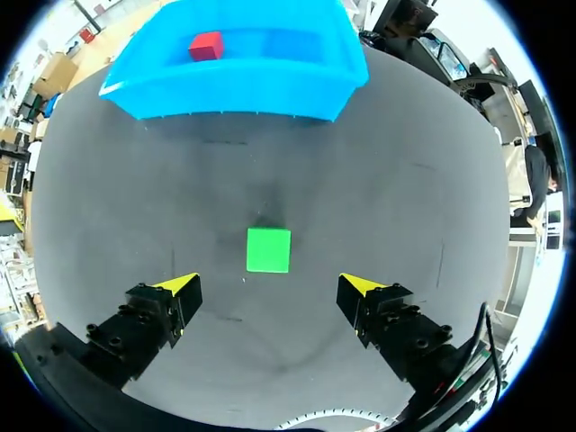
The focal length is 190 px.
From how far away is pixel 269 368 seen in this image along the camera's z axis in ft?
0.478

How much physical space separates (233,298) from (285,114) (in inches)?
6.72

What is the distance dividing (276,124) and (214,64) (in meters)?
0.081

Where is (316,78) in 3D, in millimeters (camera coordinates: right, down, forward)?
(26, -88, 103)

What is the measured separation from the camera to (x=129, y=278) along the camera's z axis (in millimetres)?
146

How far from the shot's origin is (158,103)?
0.425 ft

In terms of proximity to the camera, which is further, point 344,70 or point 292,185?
point 292,185

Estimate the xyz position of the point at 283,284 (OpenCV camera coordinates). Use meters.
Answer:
(0.005, 0.063, 0.151)

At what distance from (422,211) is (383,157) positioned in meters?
0.073

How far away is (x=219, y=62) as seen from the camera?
8.8 cm

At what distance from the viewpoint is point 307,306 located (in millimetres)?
151

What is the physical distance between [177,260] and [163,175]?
0.080 meters

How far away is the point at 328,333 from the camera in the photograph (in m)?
0.150

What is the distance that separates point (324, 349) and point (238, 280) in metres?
0.113

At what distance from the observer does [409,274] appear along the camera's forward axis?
0.154 meters

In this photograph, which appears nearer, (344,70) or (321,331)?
(344,70)

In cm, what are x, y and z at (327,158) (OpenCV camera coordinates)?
(4.3, -4.5, 15.8)

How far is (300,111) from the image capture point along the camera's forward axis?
0.495ft

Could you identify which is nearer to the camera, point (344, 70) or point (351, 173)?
point (344, 70)

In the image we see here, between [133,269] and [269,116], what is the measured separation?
0.203 m

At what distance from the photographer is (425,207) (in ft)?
0.521
